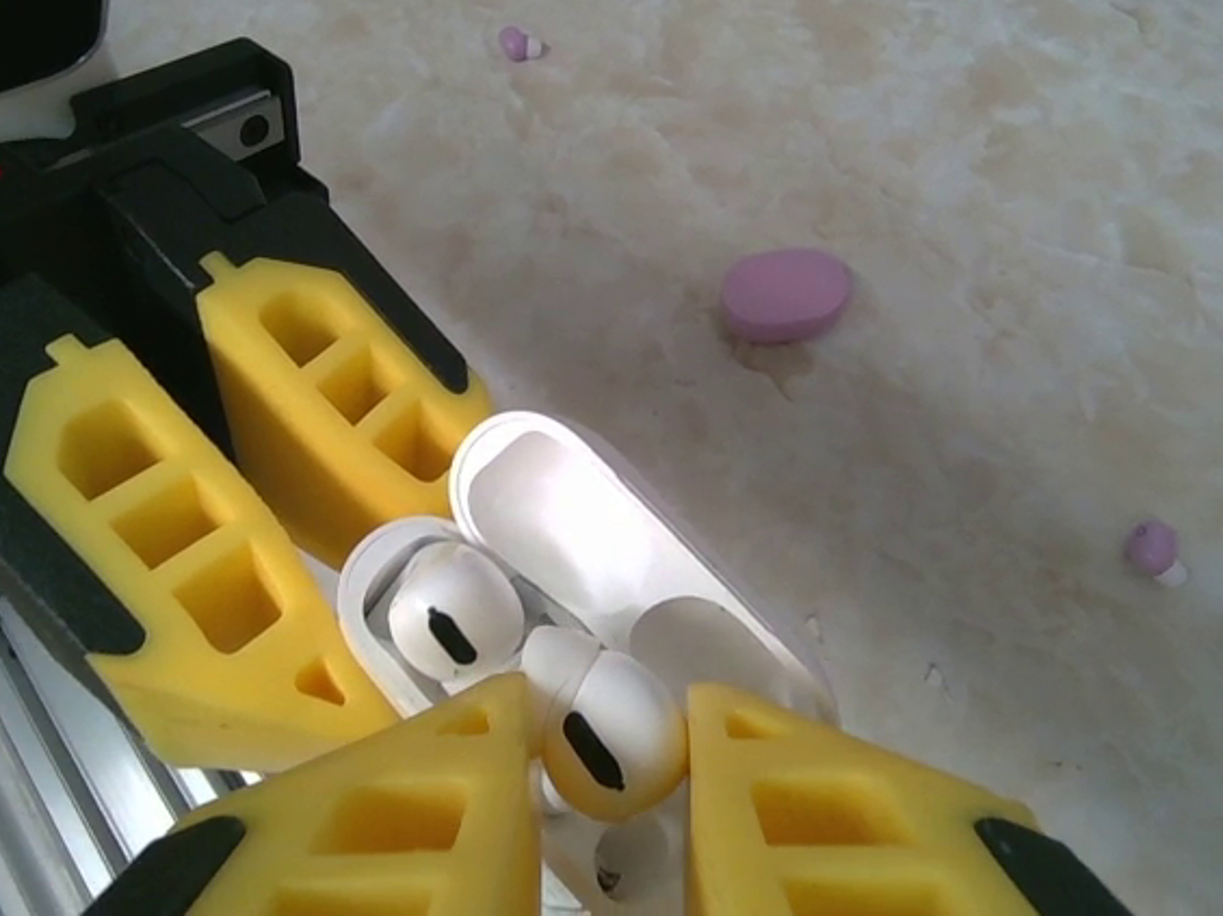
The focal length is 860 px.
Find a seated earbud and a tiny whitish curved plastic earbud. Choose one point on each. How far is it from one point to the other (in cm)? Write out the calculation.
Seated earbud: at (615, 759), depth ≈ 8.0 cm
Tiny whitish curved plastic earbud: at (457, 618), depth ≈ 9.7 cm
Gap across the image ≈ 2.0 cm
Depth gap = 9.7 − 8.0 = 1.7 cm
Distance = √(gap across the image² + depth gap²) = √(2.0² + 1.7²) = 2.6 cm
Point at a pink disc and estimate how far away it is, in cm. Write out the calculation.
Position in the image: (788, 293)
Edge pixels: (721, 296), (847, 296)
Apparent size = 847 − 721 = 126 px
True size ≈ 5.8 cm
Depth = focal length × true size ÷ apparent size = 860 × 5.8 ÷ 126 = 39.6 cm
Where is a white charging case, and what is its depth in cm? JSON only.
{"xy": [596, 559], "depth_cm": 10.5}
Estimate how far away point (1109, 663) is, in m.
0.34
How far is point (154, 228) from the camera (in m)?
0.12
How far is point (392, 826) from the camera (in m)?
0.07
